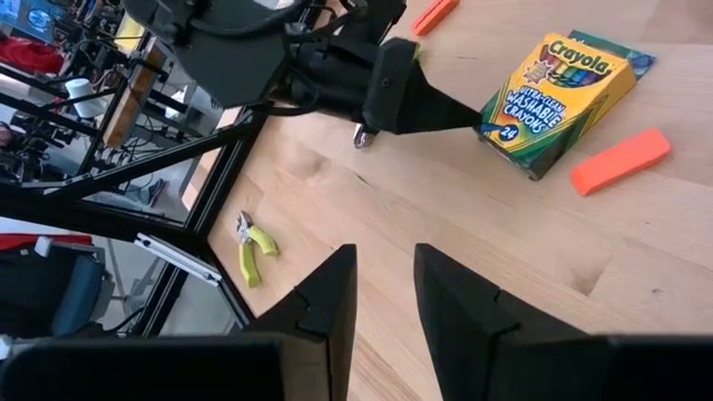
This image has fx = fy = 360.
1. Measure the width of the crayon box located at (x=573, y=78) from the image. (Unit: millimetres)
76
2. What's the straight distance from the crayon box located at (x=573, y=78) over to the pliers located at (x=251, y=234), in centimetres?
42.1
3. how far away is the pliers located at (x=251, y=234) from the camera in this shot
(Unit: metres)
0.515
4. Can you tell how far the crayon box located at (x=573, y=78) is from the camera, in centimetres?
26.8
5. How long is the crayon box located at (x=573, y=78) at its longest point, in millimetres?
118
